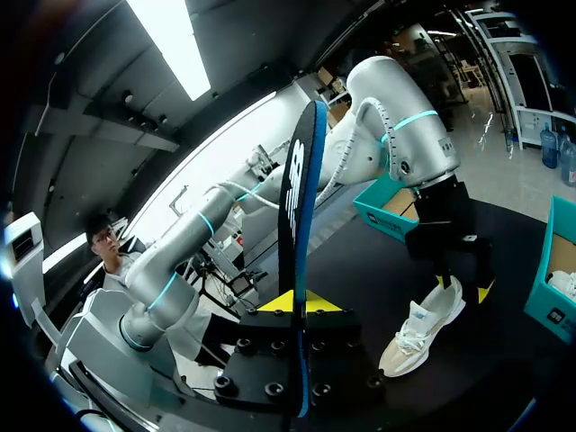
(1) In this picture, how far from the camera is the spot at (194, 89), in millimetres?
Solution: The camera is 1515 mm from the spot at (194, 89).
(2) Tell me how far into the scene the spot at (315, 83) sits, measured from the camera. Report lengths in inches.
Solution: It's roughly 163.4 in from the lens.
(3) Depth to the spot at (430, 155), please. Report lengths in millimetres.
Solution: That's 174 mm.
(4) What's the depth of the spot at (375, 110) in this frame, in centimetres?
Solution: About 20.8 cm.
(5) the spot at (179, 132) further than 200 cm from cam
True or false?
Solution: true
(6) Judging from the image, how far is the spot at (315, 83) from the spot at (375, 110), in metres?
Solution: I get 5.365 m.
